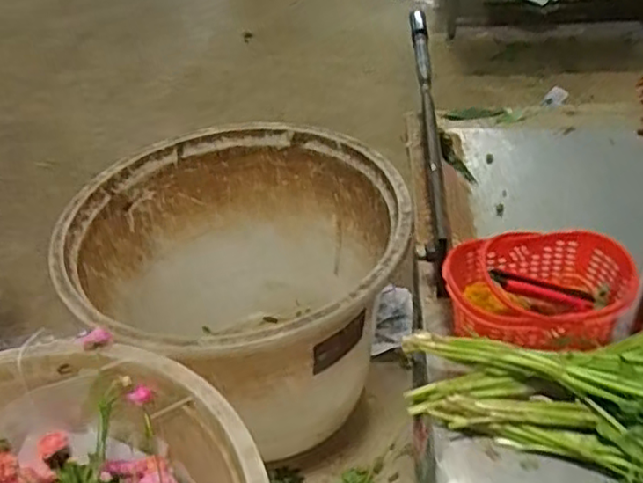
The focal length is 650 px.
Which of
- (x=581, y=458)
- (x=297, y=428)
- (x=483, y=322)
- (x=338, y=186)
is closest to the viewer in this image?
(x=581, y=458)

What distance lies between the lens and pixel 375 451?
1520 millimetres

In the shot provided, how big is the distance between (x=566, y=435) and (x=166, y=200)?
132.2cm

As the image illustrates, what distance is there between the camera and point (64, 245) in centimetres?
139.4

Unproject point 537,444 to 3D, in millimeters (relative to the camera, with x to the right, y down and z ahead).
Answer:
(215, 202, 650)

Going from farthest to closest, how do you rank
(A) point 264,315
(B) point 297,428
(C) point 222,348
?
(A) point 264,315 → (B) point 297,428 → (C) point 222,348

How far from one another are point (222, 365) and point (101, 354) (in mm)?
205

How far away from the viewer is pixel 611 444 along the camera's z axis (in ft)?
2.046

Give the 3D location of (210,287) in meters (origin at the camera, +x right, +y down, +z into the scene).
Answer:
(-0.325, 0.134, 1.908)

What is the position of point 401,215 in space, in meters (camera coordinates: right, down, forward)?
(0.160, -0.051, 1.310)

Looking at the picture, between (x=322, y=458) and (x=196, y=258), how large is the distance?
0.687 metres

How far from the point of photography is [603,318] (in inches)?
26.72

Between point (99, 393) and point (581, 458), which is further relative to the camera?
point (99, 393)

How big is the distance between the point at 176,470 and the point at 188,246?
2.672 ft

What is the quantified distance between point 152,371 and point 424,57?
0.695 meters

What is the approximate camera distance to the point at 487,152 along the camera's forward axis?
1063 mm

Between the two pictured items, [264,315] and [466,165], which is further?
[264,315]

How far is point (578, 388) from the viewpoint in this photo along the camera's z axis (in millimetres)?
645

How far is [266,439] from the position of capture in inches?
55.79

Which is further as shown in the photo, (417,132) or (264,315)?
(264,315)

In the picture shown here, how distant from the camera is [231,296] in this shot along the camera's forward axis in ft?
6.262

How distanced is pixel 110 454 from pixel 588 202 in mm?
916

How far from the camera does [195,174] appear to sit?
1.691 m
